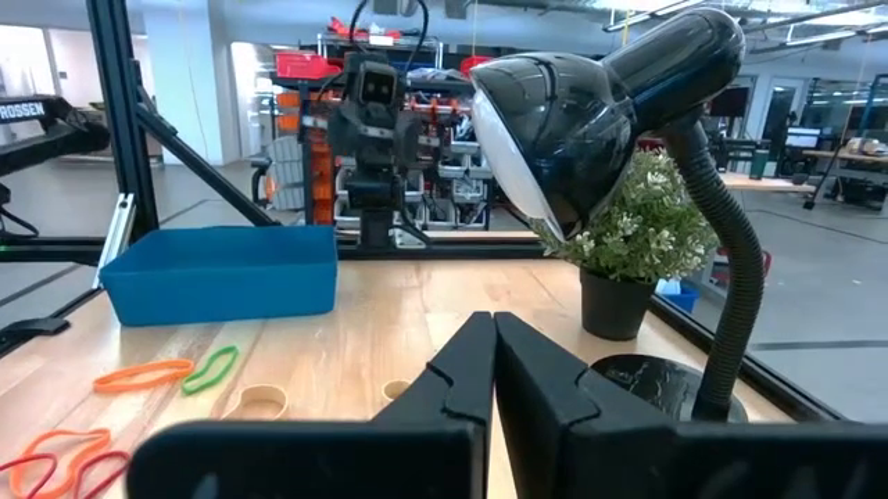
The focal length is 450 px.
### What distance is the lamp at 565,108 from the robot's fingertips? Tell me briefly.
It's 19.4 centimetres.

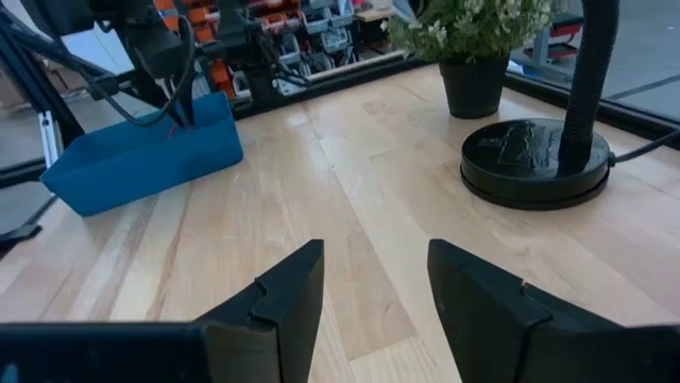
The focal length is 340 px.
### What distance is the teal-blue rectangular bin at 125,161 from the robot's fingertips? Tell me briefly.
It's 44.1 centimetres.

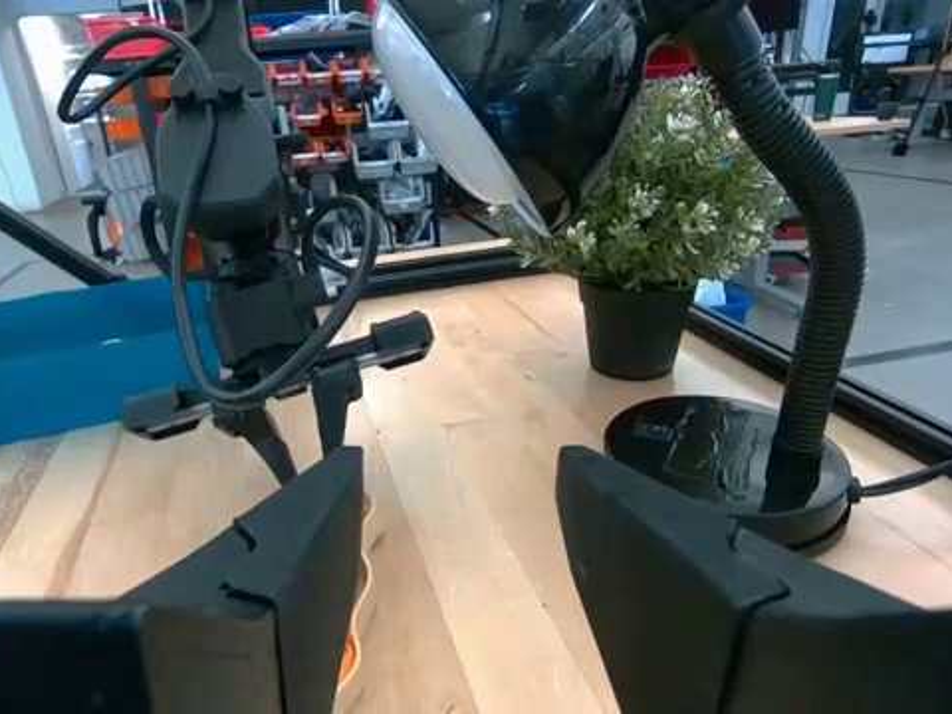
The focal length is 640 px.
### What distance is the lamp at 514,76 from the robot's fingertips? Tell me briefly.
It's 16.6 centimetres.

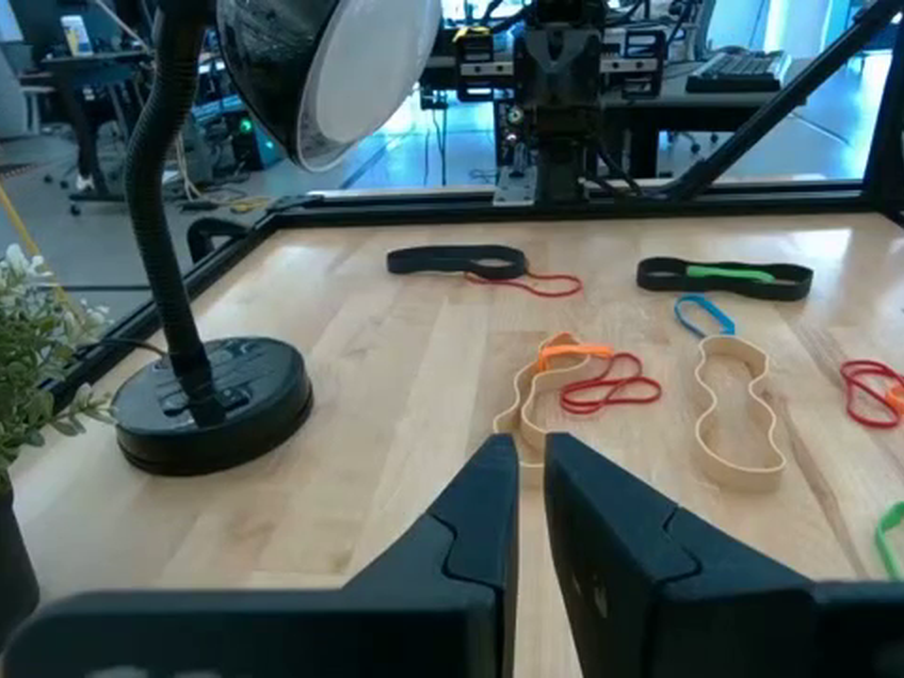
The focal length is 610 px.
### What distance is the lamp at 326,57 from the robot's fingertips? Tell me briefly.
It's 21.0 centimetres.

